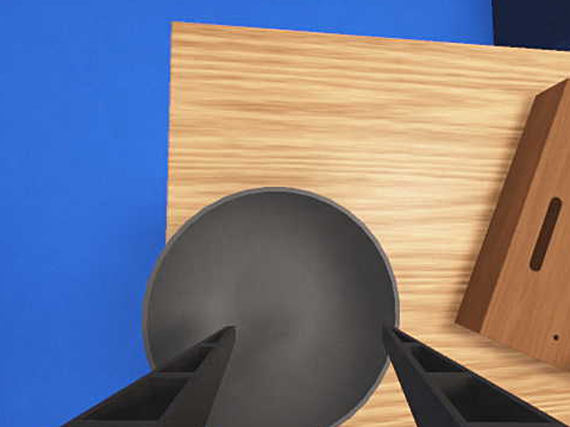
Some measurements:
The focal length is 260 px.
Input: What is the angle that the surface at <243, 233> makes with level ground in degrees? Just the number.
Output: 39
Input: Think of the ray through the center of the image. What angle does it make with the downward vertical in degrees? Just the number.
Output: 6
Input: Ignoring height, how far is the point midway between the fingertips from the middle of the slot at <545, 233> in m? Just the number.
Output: 0.198
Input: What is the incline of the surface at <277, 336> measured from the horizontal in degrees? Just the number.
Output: 1
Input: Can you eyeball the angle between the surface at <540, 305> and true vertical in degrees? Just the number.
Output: 90
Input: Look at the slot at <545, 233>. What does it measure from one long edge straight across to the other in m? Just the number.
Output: 0.011
